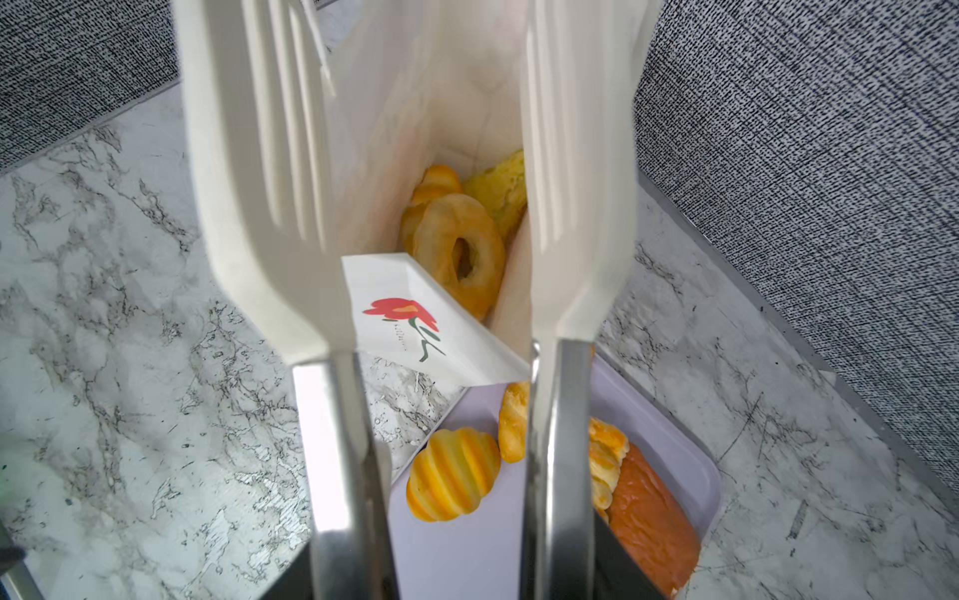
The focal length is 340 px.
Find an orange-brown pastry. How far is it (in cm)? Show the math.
Location: (454, 469)
Edges: (412, 462), (490, 489)
Size in the image = sqrt((490 - 412)**2 + (489 - 462)**2) = 83 px
Physical size ~ 7.2 cm
Distance = focal length * physical size / size in the image = 340 * 7.2 / 83 = 29.5 cm
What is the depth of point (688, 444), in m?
0.356
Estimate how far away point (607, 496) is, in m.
0.300
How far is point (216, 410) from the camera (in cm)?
32.5
